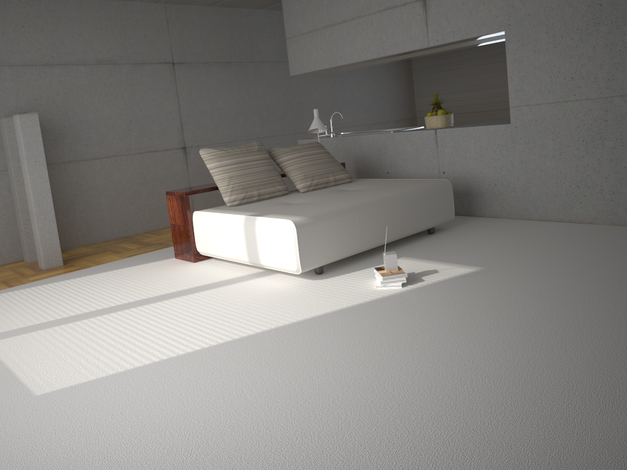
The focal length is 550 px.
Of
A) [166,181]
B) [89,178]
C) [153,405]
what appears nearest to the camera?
[153,405]

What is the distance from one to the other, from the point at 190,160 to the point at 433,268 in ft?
15.6

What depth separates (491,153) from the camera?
5.95 metres

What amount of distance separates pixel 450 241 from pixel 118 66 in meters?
4.96

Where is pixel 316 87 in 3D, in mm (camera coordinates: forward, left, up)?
(9600, -56, 2596)

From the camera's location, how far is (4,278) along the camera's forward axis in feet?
19.1

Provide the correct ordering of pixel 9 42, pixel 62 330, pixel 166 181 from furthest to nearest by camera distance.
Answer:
pixel 166 181 > pixel 9 42 > pixel 62 330

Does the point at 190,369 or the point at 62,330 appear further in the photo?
the point at 62,330

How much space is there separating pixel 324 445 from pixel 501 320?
4.91 ft

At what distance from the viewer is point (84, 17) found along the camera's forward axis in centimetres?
689

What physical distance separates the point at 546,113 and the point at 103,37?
18.1 ft

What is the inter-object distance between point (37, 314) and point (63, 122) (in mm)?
3313

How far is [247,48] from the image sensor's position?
28.1ft

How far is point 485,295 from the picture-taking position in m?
3.73

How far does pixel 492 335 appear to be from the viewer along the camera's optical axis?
122 inches

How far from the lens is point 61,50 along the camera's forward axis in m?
6.75

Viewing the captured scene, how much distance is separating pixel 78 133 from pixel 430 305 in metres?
5.33

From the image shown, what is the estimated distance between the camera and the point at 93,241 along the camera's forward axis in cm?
725

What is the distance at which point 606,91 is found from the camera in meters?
4.95

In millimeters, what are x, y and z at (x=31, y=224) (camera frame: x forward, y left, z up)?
(6408, 3262, 118)

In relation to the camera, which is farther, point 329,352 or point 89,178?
point 89,178

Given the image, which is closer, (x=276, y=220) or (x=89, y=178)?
(x=276, y=220)

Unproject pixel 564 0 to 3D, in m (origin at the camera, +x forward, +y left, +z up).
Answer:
(5.02, -2.34, 2.19)
